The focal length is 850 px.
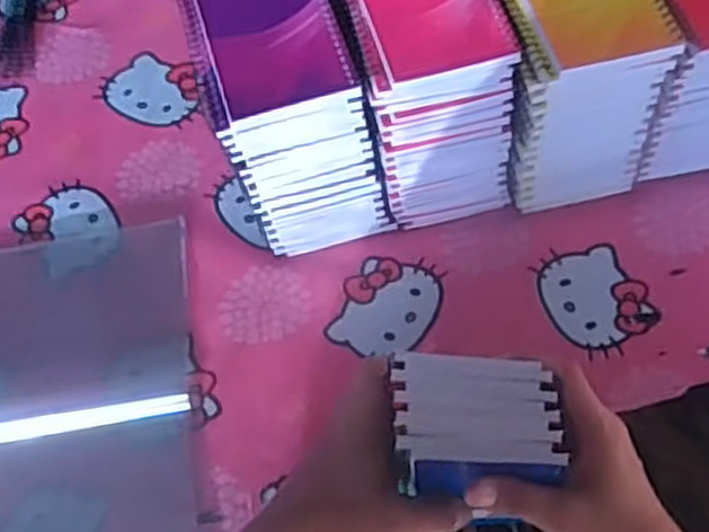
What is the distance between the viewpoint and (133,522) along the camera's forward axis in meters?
0.57

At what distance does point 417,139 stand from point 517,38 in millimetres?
89

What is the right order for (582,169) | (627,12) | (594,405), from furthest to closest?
1. (582,169)
2. (627,12)
3. (594,405)

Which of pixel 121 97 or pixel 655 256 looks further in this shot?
pixel 121 97

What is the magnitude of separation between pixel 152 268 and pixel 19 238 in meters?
0.12

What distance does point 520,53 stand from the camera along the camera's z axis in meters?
0.52

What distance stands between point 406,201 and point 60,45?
0.37 meters

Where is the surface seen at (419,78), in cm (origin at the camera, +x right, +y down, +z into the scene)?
(4.0, -11.2, 51.7)

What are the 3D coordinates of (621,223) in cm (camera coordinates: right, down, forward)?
(20.6, -3.2, 64.6)

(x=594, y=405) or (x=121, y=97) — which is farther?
(x=121, y=97)

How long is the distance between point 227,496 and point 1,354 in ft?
0.68

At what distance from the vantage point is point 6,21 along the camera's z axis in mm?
805

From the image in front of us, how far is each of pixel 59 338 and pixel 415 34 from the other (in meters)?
0.34

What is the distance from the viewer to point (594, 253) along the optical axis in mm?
636

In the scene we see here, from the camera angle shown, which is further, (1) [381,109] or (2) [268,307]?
(2) [268,307]

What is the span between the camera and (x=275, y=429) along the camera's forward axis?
59.0 cm

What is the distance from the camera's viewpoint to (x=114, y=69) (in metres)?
0.77

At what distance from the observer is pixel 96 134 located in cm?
73.6

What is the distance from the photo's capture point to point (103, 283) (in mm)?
663

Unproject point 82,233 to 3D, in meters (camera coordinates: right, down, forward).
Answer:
(-0.213, -0.024, 0.687)

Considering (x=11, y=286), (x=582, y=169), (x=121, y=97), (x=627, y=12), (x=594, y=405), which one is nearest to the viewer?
(x=594, y=405)

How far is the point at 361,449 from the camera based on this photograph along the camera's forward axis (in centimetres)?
46.1

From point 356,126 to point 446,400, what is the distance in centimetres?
19.4
